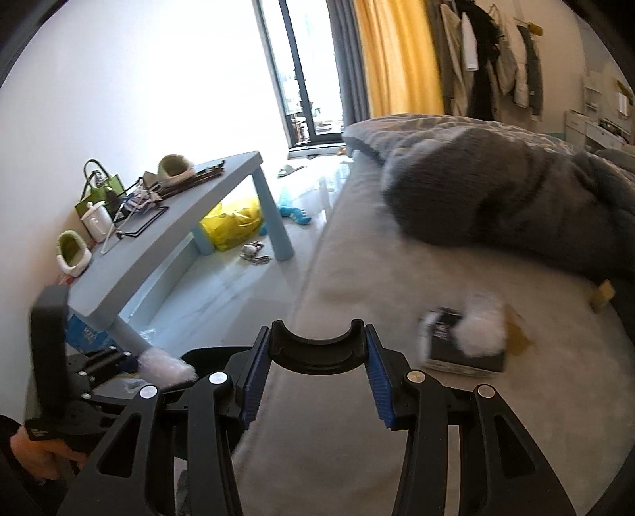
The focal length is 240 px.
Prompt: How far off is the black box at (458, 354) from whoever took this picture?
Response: 14.7 centimetres

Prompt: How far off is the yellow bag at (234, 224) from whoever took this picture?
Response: 111.7 centimetres

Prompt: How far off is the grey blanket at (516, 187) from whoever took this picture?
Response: 19.2 centimetres

